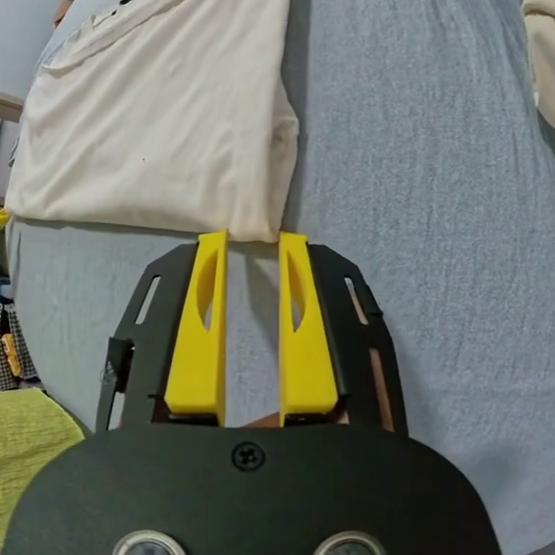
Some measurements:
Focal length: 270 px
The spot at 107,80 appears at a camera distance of 11.7 inches.
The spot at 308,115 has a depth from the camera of 7.8 inches.
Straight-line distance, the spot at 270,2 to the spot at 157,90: 6.4 inches.
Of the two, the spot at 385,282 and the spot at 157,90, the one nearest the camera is the spot at 385,282.
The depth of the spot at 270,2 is 7.2 inches.
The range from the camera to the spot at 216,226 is 8.9 inches.
